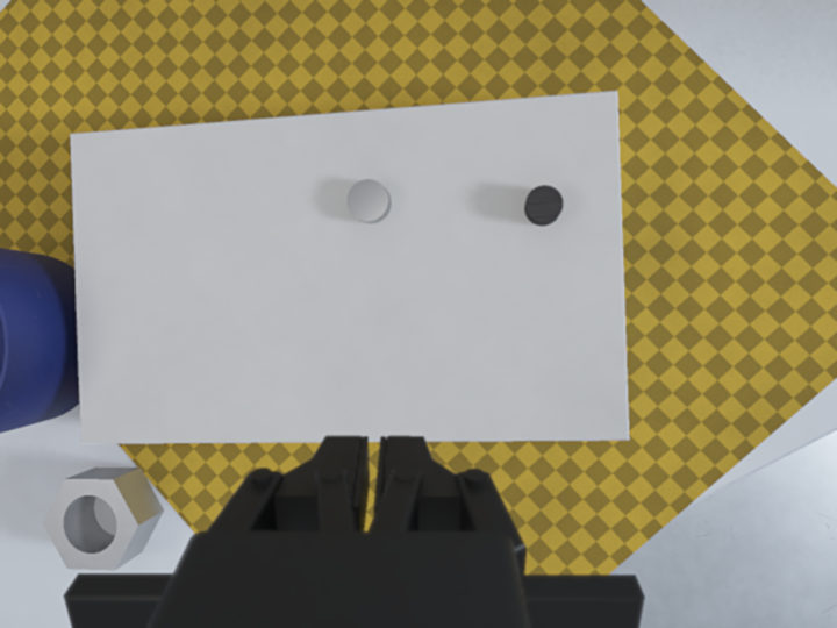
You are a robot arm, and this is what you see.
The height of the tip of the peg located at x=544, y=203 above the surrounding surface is 0.4 inches.
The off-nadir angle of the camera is 8°.
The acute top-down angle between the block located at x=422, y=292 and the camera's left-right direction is 2°.
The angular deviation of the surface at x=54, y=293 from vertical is 1°.
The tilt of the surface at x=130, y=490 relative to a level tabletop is 90°.
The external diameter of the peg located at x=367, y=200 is 0.6 inches.
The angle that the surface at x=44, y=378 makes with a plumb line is 1°.
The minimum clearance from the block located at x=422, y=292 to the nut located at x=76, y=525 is 0.7 inches.
